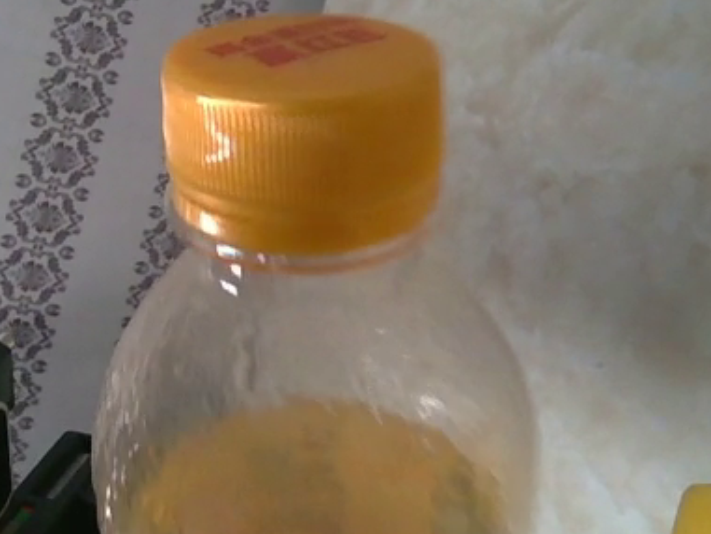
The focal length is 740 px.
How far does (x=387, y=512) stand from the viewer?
0.378 ft

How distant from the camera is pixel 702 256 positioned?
328mm

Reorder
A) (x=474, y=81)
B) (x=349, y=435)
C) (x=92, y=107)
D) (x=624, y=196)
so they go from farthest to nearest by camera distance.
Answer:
1. (x=92, y=107)
2. (x=474, y=81)
3. (x=624, y=196)
4. (x=349, y=435)

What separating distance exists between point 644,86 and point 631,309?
11.2 centimetres

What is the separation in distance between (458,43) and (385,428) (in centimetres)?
44.4

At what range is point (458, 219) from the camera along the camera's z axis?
478 millimetres

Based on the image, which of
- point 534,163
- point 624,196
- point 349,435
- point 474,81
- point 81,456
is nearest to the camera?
point 349,435

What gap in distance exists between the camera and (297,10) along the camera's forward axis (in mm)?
781

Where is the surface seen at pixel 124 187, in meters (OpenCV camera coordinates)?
(-0.233, -0.080, 0.724)

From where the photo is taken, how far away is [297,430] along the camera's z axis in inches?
4.64

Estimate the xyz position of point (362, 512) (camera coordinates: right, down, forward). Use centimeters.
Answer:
(0.1, 3.8, 11.5)

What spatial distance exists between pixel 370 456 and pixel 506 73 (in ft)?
1.28

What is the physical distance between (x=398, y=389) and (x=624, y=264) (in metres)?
0.28

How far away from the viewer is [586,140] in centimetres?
39.8

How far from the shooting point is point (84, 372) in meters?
0.74

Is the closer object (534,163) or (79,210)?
(534,163)

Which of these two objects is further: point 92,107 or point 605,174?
point 92,107

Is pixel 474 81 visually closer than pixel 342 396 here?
No

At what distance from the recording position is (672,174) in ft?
1.14

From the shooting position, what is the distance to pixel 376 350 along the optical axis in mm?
118

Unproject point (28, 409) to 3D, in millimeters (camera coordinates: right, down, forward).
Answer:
(-326, 143, 715)

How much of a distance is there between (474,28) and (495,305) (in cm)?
19.7

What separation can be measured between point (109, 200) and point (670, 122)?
21.19 inches
